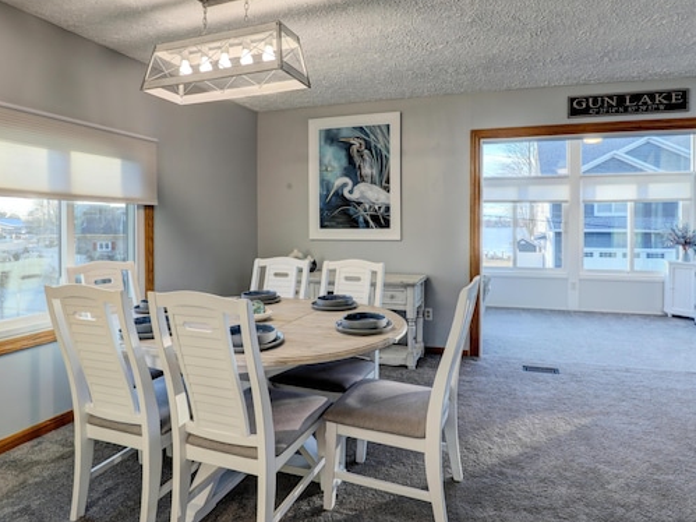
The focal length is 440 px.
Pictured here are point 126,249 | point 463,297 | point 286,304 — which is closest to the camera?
point 463,297

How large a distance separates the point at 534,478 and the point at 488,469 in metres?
0.22

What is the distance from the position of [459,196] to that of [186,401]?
10.3 ft

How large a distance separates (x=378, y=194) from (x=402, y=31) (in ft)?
5.90

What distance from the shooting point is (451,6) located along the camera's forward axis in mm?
2455

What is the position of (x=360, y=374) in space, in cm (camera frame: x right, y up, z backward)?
(7, -61, -234)

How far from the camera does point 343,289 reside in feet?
10.3

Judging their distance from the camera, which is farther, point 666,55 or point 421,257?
point 421,257

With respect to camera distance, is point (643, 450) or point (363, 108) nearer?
point (643, 450)

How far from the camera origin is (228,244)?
4405 millimetres

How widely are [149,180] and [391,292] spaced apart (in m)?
2.12

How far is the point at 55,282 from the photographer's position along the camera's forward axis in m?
2.95

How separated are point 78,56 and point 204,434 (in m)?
2.62

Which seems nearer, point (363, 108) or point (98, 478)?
point (98, 478)

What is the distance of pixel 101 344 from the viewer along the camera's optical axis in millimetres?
1772

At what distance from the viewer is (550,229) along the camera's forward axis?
6.78 m

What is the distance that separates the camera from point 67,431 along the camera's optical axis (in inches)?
111

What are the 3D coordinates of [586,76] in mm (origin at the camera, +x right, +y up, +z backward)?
(1986, 1537, -3469)

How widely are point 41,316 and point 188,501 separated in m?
1.70

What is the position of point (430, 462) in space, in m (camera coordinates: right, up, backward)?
(0.33, -0.80, -1.70)

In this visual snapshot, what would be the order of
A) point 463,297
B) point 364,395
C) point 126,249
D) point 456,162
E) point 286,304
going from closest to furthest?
point 463,297 < point 364,395 < point 286,304 < point 126,249 < point 456,162

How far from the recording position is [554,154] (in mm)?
6659

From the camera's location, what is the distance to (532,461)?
2253mm
